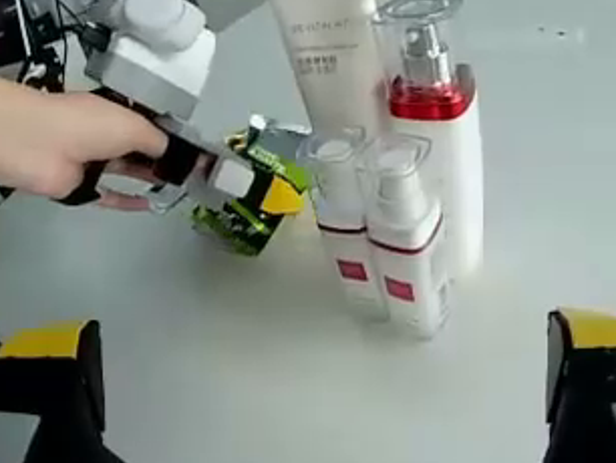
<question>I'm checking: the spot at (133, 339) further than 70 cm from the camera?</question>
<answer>nope</answer>
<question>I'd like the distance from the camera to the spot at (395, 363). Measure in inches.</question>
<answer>Its depth is about 8.9 in.</answer>
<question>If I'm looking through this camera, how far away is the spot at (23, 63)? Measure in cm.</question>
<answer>Close to 54.1 cm.</answer>
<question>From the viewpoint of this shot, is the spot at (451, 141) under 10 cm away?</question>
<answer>nope</answer>
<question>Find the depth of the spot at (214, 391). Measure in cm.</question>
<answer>The camera is 24.2 cm from the spot at (214, 391).</answer>
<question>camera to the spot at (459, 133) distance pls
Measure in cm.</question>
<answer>Approximately 17.9 cm.</answer>
